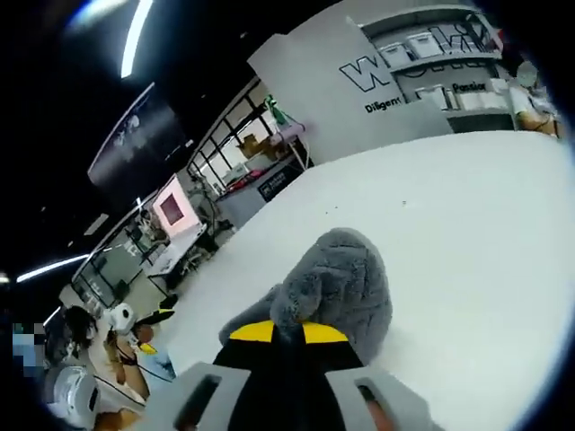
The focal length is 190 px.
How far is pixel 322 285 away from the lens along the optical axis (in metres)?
0.109

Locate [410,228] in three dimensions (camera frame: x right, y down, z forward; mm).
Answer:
(237, -7, 316)

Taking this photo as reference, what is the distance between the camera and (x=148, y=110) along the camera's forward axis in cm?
45.3

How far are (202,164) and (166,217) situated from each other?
18.301 feet

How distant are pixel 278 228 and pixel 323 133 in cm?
240.0

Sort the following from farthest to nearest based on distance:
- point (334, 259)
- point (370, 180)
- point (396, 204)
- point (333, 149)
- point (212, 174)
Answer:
point (212, 174) > point (333, 149) > point (370, 180) > point (396, 204) > point (334, 259)

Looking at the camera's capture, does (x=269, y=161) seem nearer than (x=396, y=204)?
No

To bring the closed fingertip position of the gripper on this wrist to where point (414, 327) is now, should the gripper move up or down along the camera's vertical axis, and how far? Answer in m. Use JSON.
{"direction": "down", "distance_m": 0.064}

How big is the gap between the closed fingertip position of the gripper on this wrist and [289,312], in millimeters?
28

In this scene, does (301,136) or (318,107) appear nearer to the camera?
(318,107)

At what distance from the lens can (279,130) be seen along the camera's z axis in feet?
7.238

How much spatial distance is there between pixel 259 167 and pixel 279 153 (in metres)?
0.402

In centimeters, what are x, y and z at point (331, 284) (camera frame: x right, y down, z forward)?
(2.6, 3.1, 10.9)

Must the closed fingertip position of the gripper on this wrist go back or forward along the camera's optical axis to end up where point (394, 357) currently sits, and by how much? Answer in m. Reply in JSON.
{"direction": "forward", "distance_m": 0.033}

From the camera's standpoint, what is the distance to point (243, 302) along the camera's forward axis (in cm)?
40.7

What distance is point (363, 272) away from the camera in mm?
108

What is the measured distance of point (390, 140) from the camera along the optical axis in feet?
6.750

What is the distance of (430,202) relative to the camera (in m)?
0.332

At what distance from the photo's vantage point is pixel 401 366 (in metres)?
0.147

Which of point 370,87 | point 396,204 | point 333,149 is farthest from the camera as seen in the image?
point 333,149

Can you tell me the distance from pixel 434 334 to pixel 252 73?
403.0 cm

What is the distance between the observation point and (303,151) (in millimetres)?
2740

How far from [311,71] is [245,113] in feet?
6.978

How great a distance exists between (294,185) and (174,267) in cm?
74.7

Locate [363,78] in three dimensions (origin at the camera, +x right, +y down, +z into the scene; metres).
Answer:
(0.939, -1.937, 1.651)

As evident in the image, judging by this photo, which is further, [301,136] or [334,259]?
[301,136]

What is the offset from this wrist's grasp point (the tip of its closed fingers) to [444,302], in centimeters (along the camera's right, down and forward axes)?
(19.2, 3.7, 4.5)
